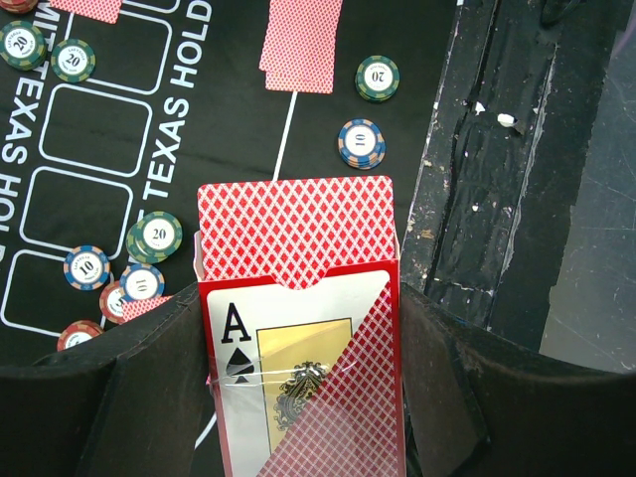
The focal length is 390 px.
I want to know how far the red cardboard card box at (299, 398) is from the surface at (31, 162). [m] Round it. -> 0.36 meters
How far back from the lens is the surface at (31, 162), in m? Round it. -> 0.35 meters
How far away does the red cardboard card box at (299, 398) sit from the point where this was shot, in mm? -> 129 millimeters
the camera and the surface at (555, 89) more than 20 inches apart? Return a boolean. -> false
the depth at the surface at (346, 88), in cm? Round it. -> 37 centimeters
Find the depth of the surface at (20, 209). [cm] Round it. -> 35 centimeters
